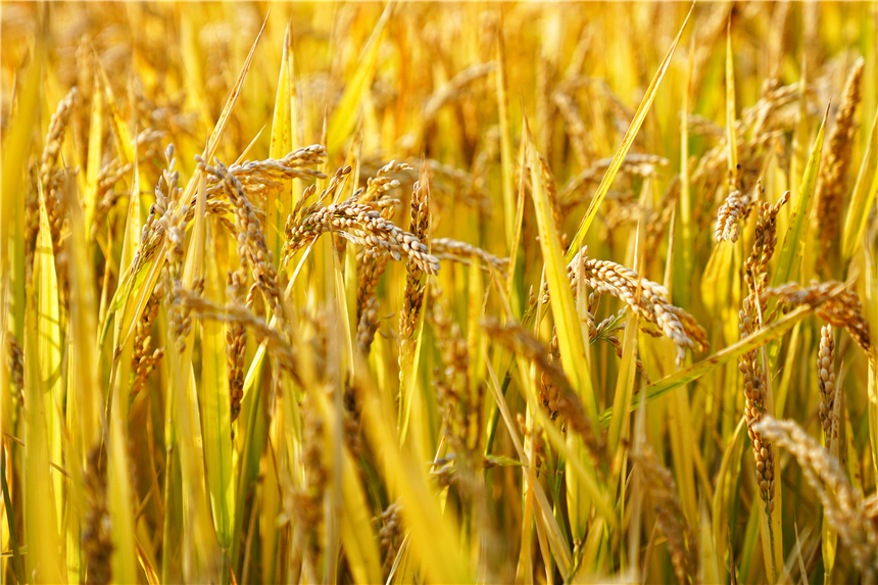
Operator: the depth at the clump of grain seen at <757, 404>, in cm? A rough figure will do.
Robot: 32
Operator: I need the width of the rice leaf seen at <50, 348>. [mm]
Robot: 11
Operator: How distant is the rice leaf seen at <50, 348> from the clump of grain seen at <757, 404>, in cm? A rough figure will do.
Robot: 35
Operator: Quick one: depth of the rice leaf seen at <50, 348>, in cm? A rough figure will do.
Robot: 40
